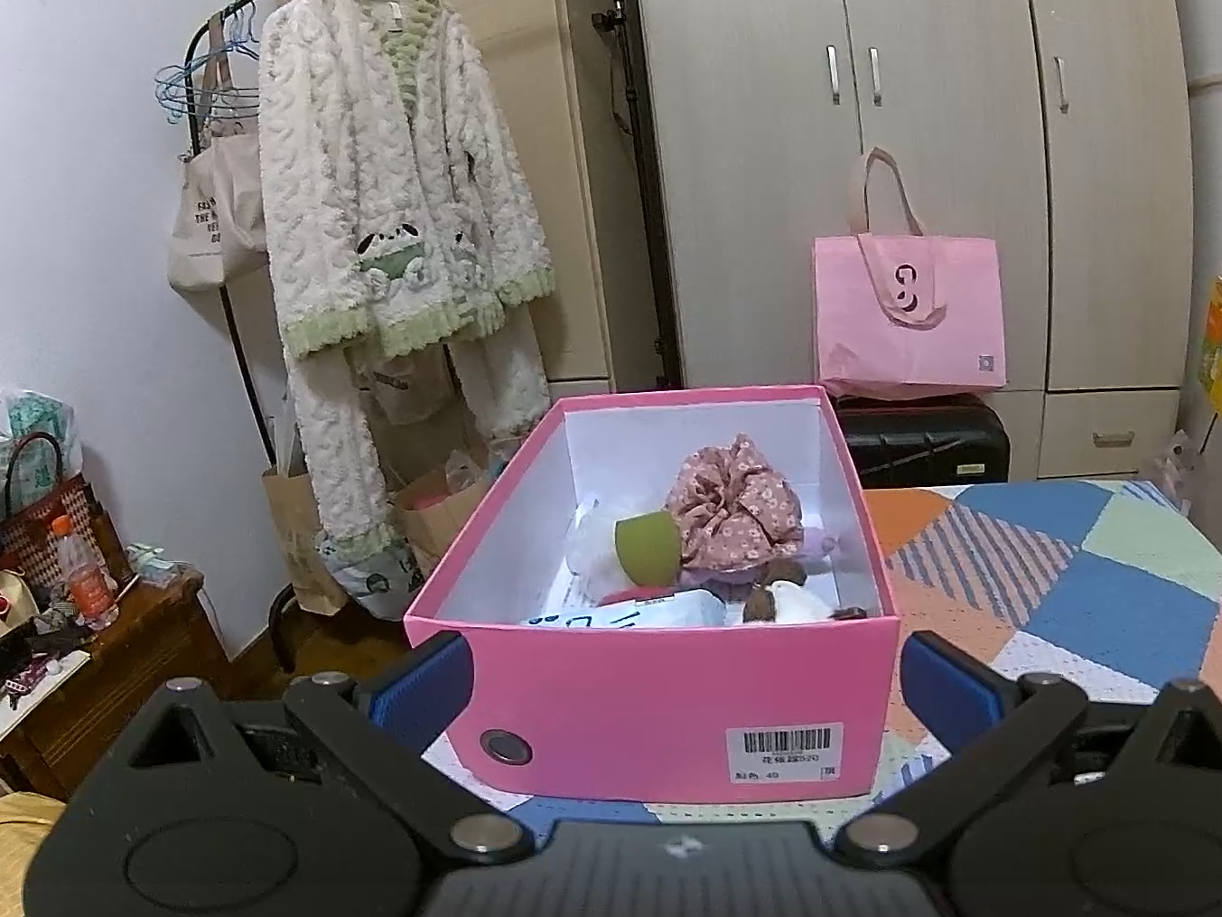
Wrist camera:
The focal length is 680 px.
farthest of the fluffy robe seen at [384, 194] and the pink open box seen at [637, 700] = fluffy robe
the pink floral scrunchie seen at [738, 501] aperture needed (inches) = 2.9
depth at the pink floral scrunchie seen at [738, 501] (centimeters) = 42.4
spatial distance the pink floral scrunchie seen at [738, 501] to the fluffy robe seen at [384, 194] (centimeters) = 77.1
